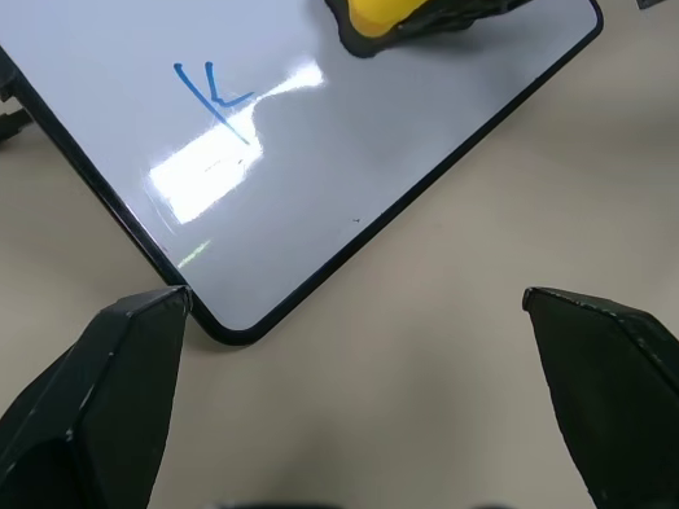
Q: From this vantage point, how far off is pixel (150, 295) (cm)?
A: 9.2 cm
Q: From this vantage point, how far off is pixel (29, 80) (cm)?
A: 14.6 cm
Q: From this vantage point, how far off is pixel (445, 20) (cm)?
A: 19.5 cm
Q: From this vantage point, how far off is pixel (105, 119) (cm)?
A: 15.3 cm
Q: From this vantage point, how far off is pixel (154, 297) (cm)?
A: 8.9 cm
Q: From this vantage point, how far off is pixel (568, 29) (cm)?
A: 25.9 cm
